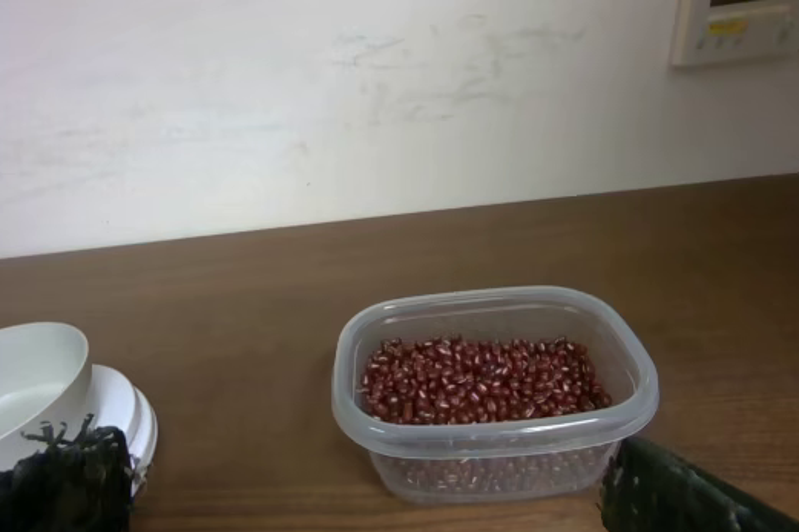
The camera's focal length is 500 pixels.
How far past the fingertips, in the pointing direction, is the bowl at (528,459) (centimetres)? around 10.9 centimetres
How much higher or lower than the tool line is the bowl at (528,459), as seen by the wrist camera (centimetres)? 10.8 centimetres down
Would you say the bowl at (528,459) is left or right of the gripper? right
